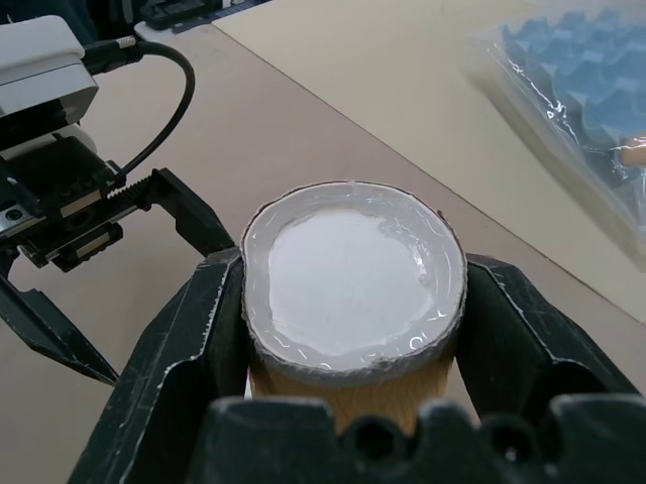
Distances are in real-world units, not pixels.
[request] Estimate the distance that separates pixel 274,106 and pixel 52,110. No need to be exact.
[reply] 33cm
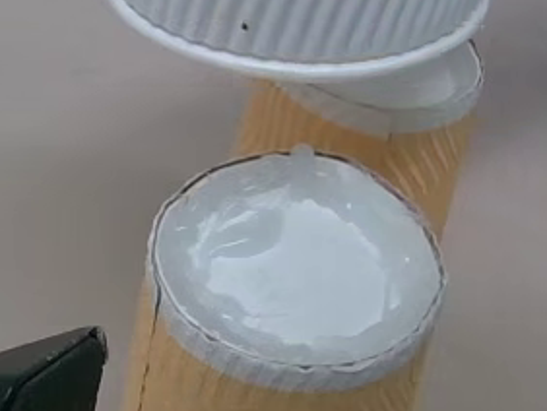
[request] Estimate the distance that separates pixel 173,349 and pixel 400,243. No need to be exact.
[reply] 4cm
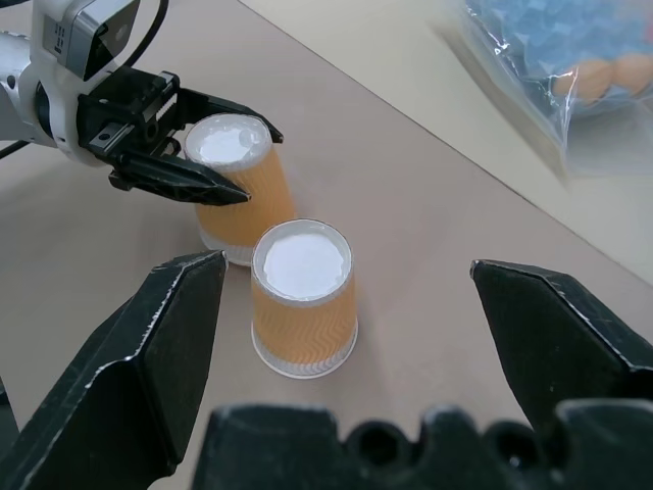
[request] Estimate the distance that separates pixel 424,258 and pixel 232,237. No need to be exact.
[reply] 14cm
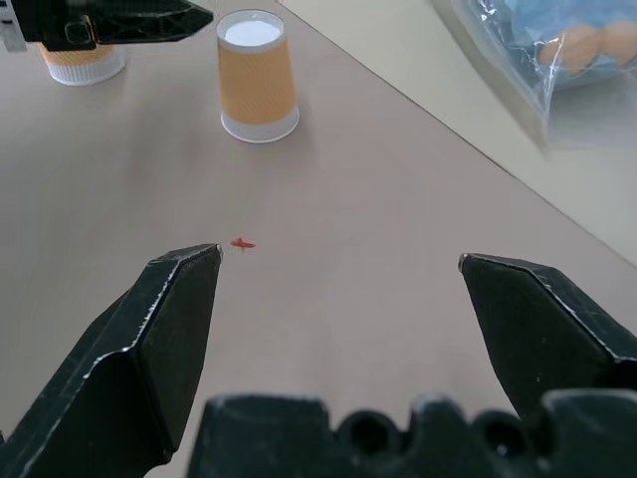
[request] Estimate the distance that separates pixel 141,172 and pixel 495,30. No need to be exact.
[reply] 35cm
